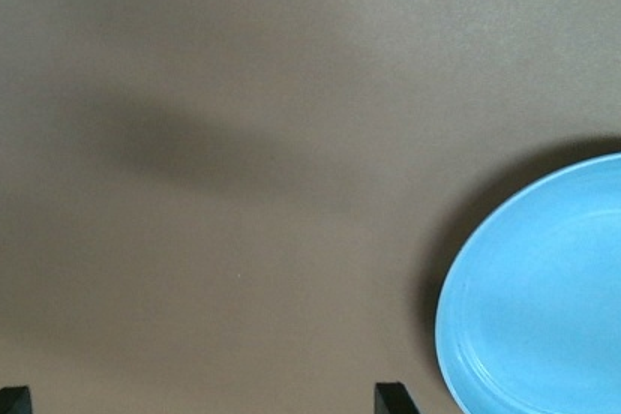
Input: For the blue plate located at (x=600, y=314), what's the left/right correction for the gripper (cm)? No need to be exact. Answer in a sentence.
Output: Laterally, the blue plate located at (x=600, y=314) lies away from the gripper tips by 22 cm right.
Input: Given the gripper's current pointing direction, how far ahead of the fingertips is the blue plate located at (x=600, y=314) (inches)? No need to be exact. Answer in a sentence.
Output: Moving straight along its axis, the tool tip reaches the level of the blue plate located at (x=600, y=314) after 6 in.
